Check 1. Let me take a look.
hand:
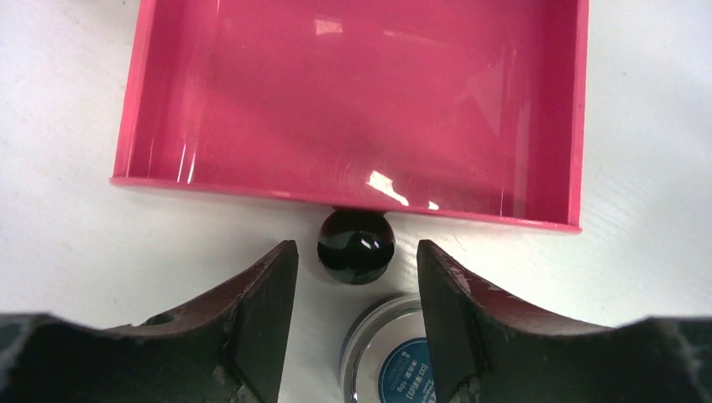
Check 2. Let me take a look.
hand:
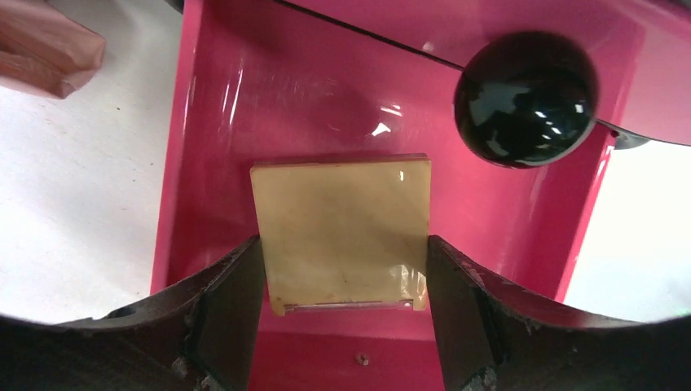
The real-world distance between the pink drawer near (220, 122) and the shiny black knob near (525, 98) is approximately 5 inches.
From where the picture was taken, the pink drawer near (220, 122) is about 6 inches away.
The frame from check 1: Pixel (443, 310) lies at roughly 4 inches from the camera.
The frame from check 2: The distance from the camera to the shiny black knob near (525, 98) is 3 inches.
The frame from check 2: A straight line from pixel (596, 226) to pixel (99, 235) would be 10 inches long.
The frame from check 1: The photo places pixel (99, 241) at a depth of 6 inches.
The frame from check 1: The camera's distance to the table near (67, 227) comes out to 6 inches.
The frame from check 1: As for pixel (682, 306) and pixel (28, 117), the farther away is pixel (682, 306).
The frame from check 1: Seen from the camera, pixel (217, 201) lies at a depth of 6 inches.
